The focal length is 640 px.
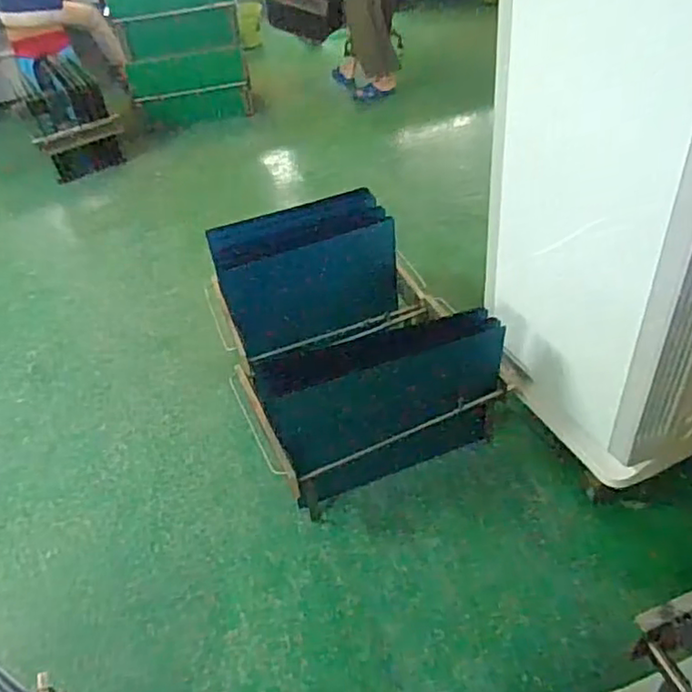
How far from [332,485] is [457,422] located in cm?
39.0

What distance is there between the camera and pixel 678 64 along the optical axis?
40.81 inches

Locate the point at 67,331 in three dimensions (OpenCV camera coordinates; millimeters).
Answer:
(-1117, -57, 2558)

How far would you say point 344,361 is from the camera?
1.968 m

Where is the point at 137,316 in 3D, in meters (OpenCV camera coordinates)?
(-0.840, -0.120, 2.570)

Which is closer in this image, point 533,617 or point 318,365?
point 533,617

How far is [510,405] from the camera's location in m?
1.793

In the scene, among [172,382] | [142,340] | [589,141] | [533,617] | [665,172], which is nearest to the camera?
[665,172]

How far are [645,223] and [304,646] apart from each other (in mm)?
1177

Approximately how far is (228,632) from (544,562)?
2.650 feet

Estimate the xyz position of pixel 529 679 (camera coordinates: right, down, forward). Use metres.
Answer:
(0.396, 0.720, 1.368)

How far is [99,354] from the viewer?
2.413 m

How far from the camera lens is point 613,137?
1.243 metres

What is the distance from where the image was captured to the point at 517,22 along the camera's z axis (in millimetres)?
1348

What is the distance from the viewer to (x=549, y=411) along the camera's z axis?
5.939 ft

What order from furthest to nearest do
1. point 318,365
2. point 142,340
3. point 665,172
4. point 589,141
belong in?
point 142,340 > point 318,365 > point 589,141 > point 665,172

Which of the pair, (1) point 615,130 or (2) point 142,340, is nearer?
(1) point 615,130

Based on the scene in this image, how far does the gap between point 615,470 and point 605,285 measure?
0.512 metres

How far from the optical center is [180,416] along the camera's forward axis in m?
2.054

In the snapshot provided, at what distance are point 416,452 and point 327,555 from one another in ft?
1.192

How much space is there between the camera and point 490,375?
173.6cm

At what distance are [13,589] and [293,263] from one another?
48.83 inches

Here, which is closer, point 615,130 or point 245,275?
point 615,130
